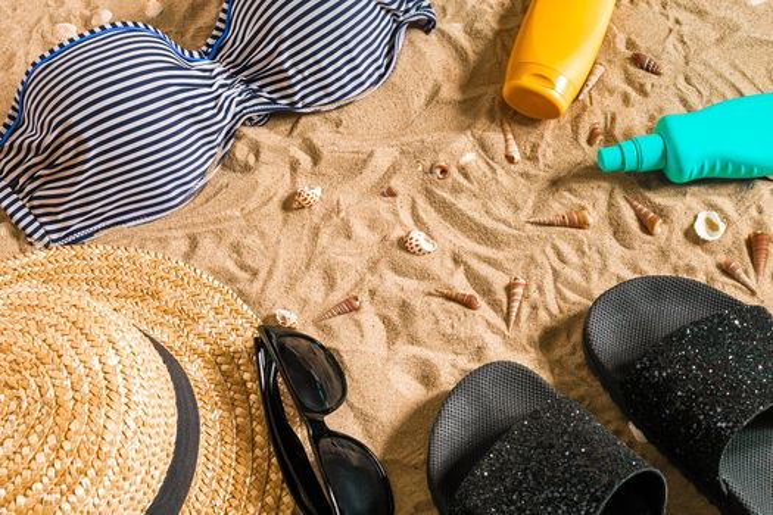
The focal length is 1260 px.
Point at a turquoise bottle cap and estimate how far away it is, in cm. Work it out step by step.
Pixel: (633, 155)
Edges: (598, 162), (664, 149)
Apparent span = sqrt((664 - 598)^2 + (162 - 149)^2) = 67 px
True span ≈ 4.4 cm
Distance from the camera = focal length * true span / apparent span = 1260 * 4.4 / 67 = 82.7 cm
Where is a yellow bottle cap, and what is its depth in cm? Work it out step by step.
Pixel: (536, 90)
Edges: (507, 81), (570, 102)
Apparent span = sqrt((570 - 507)^2 + (102 - 81)^2) = 66 px
True span ≈ 4.5 cm
Distance from the camera = focal length * true span / apparent span = 1260 * 4.5 / 66 = 85.9 cm
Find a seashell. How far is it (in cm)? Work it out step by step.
Pixel: (566, 219)
Edges: (527, 221), (592, 219)
Apparent span = sqrt((592 - 527)^2 + (221 - 219)^2) = 65 px
True span ≈ 4.2 cm
Distance from the camera = focal length * true span / apparent span = 1260 * 4.2 / 65 = 81.4 cm
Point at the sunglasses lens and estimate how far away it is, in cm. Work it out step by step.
Pixel: (311, 374)
Edges: (287, 337), (333, 406)
Apparent span = sqrt((333 - 287)^2 + (406 - 337)^2) = 83 px
True span ≈ 4.7 cm
Distance from the camera = focal length * true span / apparent span = 1260 * 4.7 / 83 = 71.3 cm
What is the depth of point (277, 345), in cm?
70.9
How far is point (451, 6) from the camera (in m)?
0.927
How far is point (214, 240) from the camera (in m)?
0.835
